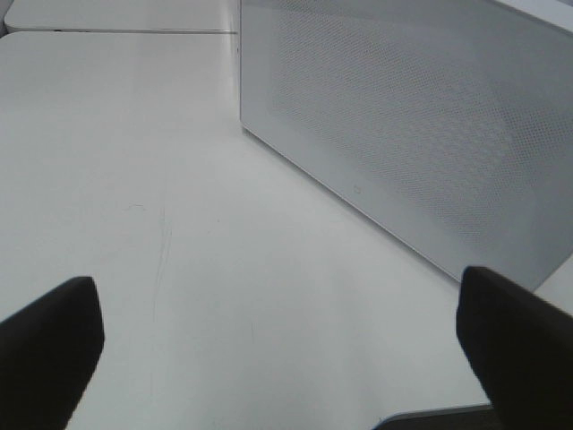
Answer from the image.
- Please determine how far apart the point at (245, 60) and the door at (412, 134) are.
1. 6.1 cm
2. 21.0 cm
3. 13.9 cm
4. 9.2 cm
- 2
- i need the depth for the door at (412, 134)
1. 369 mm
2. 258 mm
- 1
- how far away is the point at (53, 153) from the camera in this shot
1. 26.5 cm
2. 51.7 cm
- 2
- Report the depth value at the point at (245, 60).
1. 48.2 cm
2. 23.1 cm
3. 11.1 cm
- 1
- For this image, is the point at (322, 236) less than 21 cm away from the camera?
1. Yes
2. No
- 2
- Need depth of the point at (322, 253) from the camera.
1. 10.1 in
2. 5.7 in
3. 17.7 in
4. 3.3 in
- 3
